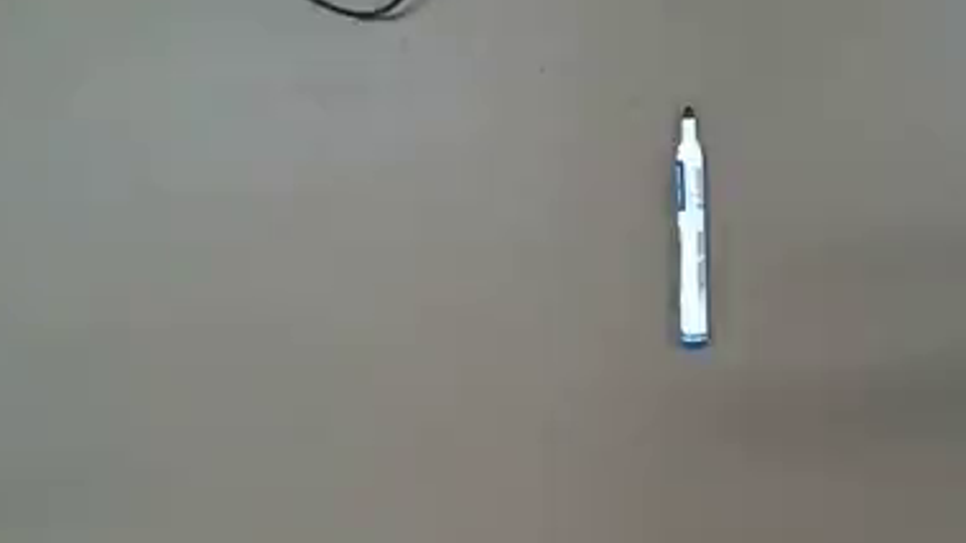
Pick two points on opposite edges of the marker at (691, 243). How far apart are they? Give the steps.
Actual span ≈ 13.7 cm
Endpoints: (689, 108), (694, 347)
Apparent span = √((694 - 689)² + (347 - 108)²) = 239 px
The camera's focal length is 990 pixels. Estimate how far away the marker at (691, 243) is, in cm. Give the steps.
Depth = focal length × actual span / apparent span = 990 × 13.7 / 239 = 56.7 cm
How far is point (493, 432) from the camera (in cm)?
59.8
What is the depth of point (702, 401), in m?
0.588
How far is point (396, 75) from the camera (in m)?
0.567
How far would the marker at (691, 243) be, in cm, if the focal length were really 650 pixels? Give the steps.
Depth = focal length × actual span / apparent span = 650 × 13.7 / 239 = 37.3 cm
